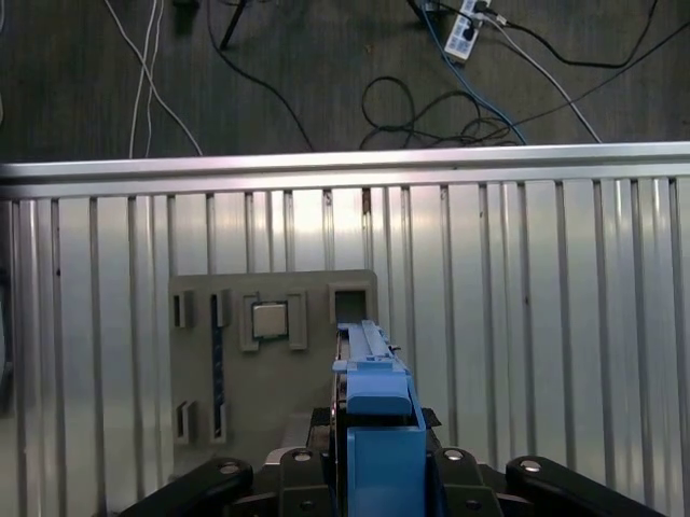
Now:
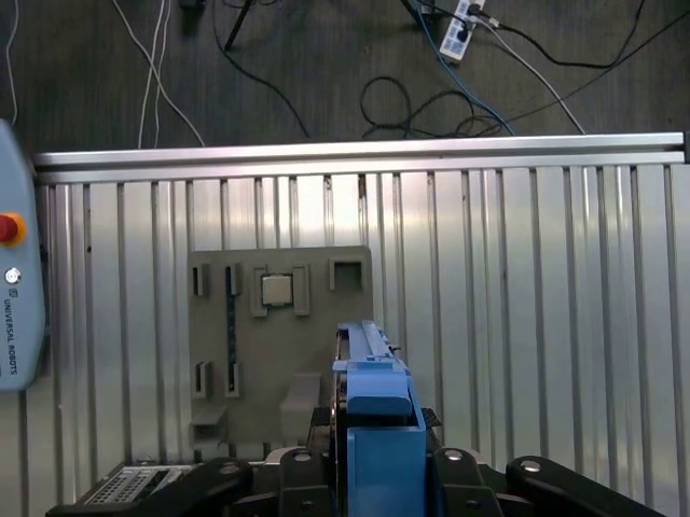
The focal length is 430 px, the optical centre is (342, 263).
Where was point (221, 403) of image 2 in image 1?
[207, 450]
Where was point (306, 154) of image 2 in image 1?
[303, 165]
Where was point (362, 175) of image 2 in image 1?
[367, 188]
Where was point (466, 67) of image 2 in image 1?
[472, 66]
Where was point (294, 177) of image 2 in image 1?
[290, 191]
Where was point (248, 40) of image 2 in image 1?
[244, 38]
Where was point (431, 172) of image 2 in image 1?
[445, 186]
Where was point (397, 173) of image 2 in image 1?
[406, 187]
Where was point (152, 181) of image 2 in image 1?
[129, 196]
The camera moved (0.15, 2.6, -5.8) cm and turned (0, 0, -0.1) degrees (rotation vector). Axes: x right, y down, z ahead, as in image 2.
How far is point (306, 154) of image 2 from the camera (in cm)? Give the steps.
In image 1: (303, 165)
Lens distortion: small
Corrected for the turn = (303, 165) rotated by (0, 0, 0.1) degrees = (303, 165)
Parallax in y = 165 − 154 = 11 px
Pixels from centre = 165 − 263 = -98 px
Depth = (focal length × move down − pixels from centre × move ahead) ÷ parallax = (430 × 2.6 − (-98) × (-5.8)) ÷ 11 = (1118 − 568.4) ÷ 11 = 549.6 ÷ 11 = 50.0 cm
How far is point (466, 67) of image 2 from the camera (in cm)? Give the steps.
In image 1: (472, 66)
Lens distortion: small
Corrected for the turn = (472, 66) rotated by (0, 0, 0.1) degrees = (472, 66)
Parallax in x = 472 − 466 = 6 px, too small to triangulate
Depth ≈ 135.3 cm
